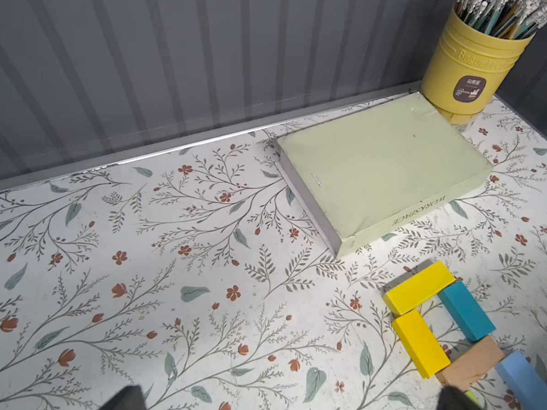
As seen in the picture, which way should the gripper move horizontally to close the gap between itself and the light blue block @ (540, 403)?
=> right
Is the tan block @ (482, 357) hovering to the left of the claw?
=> no
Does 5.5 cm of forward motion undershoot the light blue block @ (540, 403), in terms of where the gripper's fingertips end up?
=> yes
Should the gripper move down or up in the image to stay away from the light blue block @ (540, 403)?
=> up
